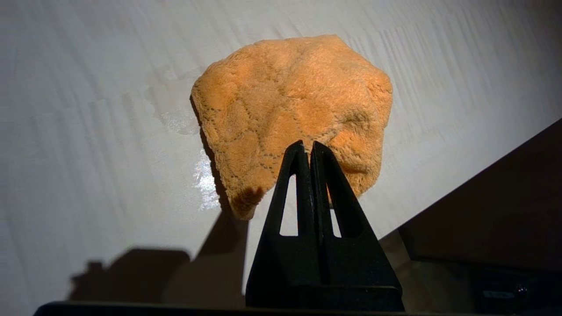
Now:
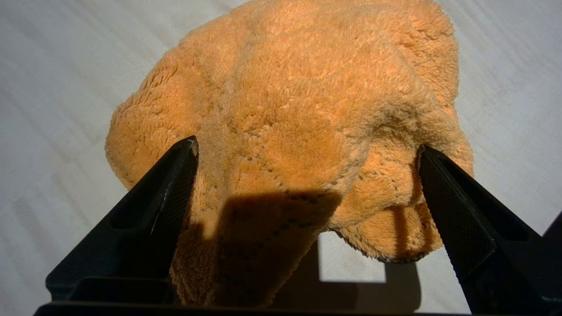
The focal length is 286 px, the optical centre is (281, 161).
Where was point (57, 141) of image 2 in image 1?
[157, 69]
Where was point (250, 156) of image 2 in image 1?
[287, 109]
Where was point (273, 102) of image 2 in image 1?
[306, 89]
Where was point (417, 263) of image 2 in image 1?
hidden
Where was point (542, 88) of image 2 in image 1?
[436, 147]
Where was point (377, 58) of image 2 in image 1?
[357, 87]
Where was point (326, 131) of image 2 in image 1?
[327, 110]
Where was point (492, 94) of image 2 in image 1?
[410, 139]
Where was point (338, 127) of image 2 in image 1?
[332, 110]
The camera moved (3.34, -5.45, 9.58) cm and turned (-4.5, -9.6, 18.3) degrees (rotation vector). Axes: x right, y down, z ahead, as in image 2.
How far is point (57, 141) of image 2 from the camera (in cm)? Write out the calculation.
Match in image 1: (157, 69)
Lens distortion: small
Corrected for the turn = (157, 69) rotated by (4.5, 9.6, -18.3) degrees = (183, 86)
Disparity in x = 183 - 57 = 126 px
Pixels from centre = 183 - 281 = -98 px
Depth = (focal length × move right - pixels from centre × move ahead) / disparity = (286 × 3.34 - (-98) × 9.58) / 126 = (955.24 - (-938.84)) / 126 = 1894.08 / 126 = 15.0 cm
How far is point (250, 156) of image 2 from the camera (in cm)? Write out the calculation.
Match in image 1: (287, 109)
Lens distortion: small
Corrected for the turn = (287, 109) rotated by (4.5, 9.6, -18.3) degrees = (314, 78)
Disparity in y = 78 - 156 = -78 px
Pixels from centre = 78 - 161 = -83 px
Depth = (focal length × move down - pixels from centre × move ahead) / disparity = (286 × (-5.45) - (-83) × 9.58) / (-78) = (-1558.7 - (-795.14)) / (-78) = -763.56 / (-78) = 9.8 cm
